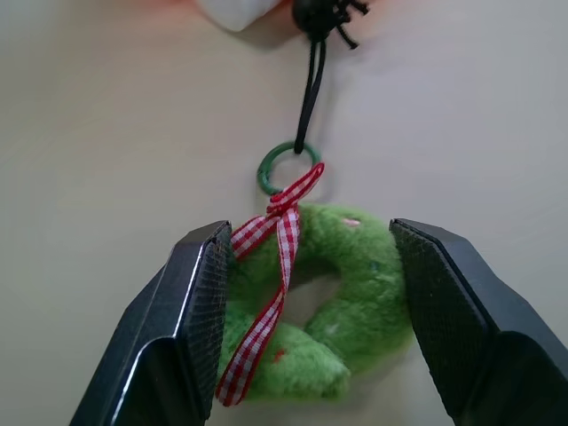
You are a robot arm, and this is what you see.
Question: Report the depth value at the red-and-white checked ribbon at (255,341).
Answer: In camera coordinates, the red-and-white checked ribbon at (255,341) has a depth of 8.6 centimeters.

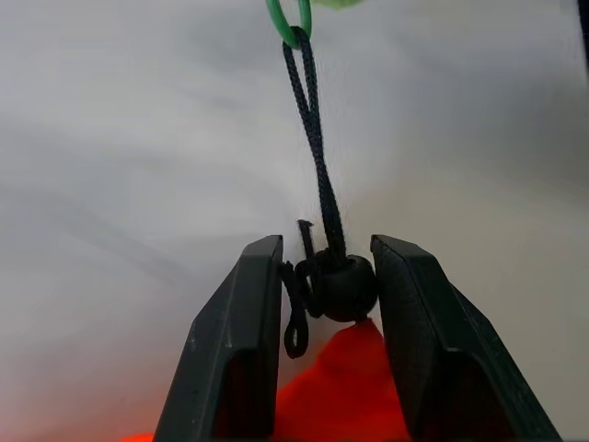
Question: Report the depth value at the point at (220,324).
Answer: In camera coordinates, the point at (220,324) has a depth of 6.7 centimeters.

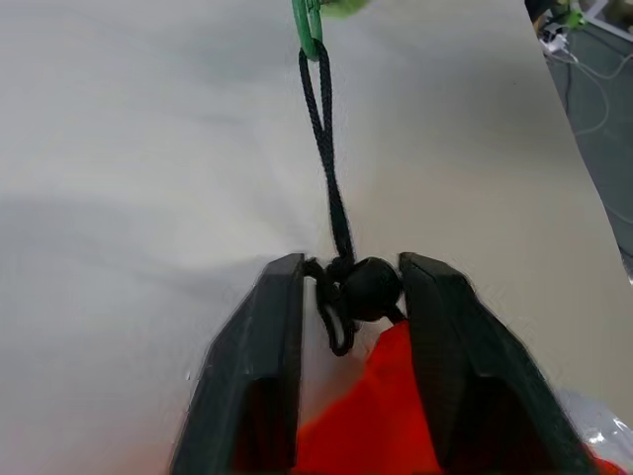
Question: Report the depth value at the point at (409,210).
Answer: In camera coordinates, the point at (409,210) has a depth of 13.7 centimeters.

